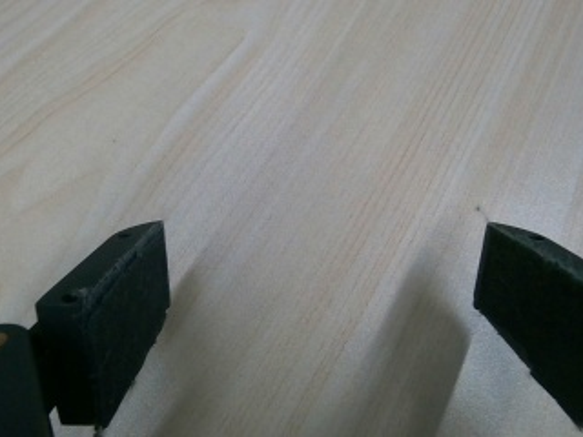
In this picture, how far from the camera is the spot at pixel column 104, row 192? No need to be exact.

12cm

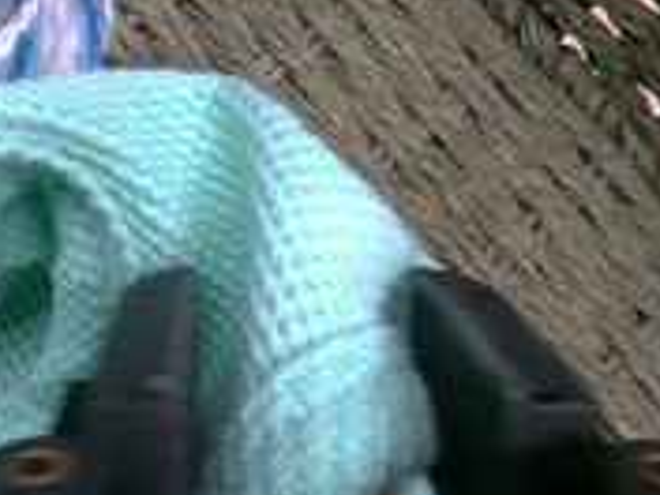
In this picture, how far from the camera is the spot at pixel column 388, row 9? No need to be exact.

15cm

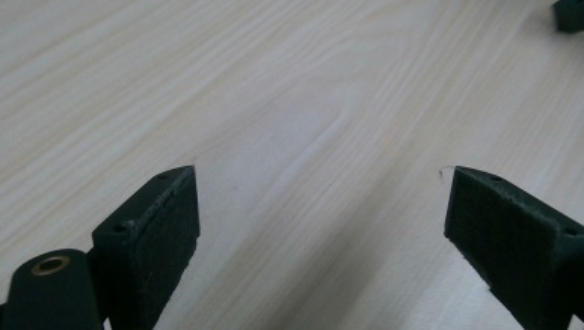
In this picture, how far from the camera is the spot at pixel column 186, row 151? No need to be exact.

15cm

